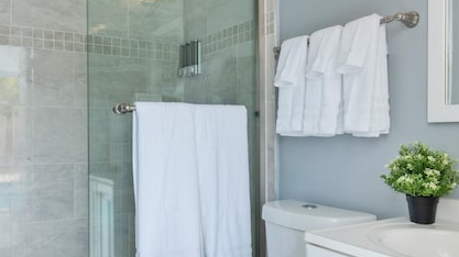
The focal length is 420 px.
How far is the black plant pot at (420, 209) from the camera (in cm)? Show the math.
Endpoints: (406, 199), (439, 199)
True size: about 9.7 cm
Size in pixels = 439 - 406 = 33 px
Depth = focal length * true size / size in pixels = 420 * 9.7 / 33 = 123.5 cm
